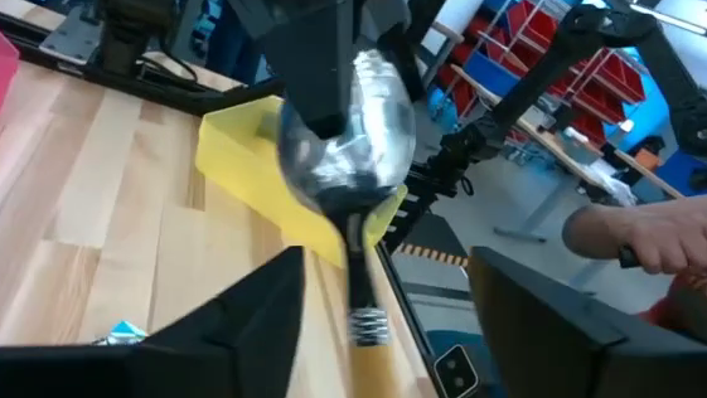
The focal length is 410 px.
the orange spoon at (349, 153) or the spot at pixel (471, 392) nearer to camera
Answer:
Closer: the orange spoon at (349, 153)
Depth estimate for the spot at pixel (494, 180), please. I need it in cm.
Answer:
Approximately 431.9 centimetres.
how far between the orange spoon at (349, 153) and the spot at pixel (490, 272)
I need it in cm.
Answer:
I get 5.3 centimetres.
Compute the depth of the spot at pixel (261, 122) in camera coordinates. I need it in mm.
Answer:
It's about 624 millimetres away.
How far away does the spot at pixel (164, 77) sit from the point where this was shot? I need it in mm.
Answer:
Around 596 millimetres.
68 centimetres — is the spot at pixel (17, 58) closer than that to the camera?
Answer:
Yes
